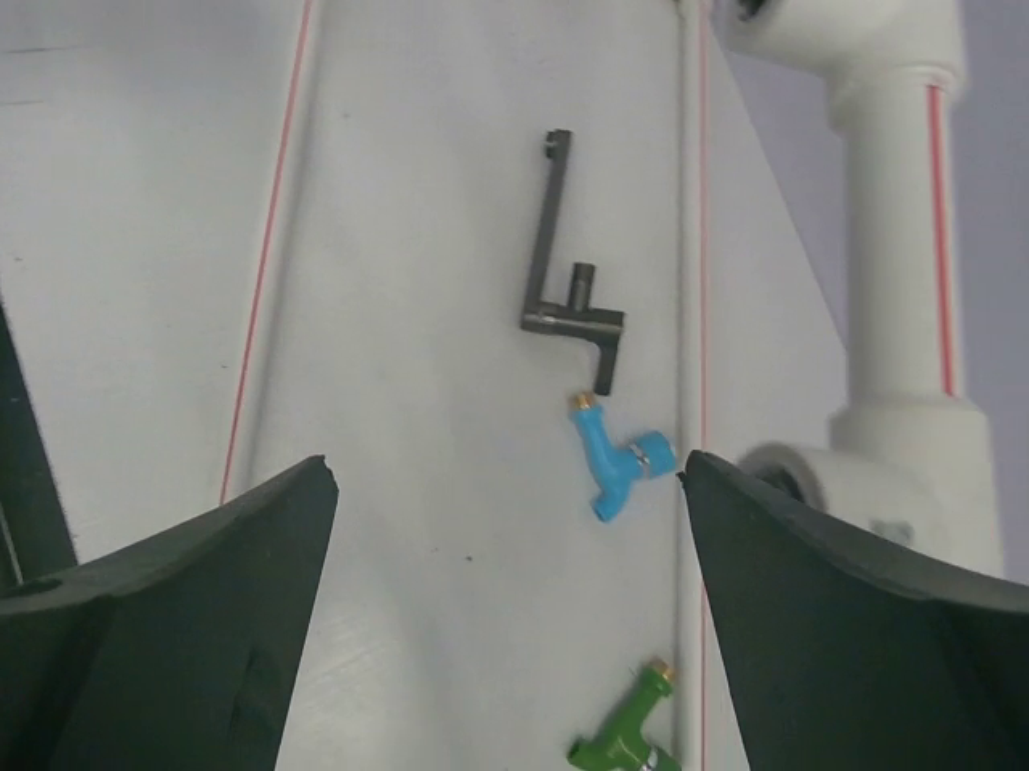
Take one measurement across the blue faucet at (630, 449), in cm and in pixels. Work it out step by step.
Actual size ≈ 7.3 cm
Edge pixels: (586, 459), (668, 441)
Size in pixels = sqrt((668 - 586)^2 + (459 - 441)^2) = 84 px
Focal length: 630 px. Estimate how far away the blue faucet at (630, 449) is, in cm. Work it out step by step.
Distance = focal length * actual size / size in pixels = 630 * 7.3 / 84 = 54.8 cm
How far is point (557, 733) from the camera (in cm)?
49.2
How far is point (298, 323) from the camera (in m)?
0.49
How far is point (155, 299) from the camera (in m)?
0.46
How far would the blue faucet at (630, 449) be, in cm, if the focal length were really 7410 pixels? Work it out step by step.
Distance = focal length * actual size / size in pixels = 7410 * 7.3 / 84 = 644.0 cm
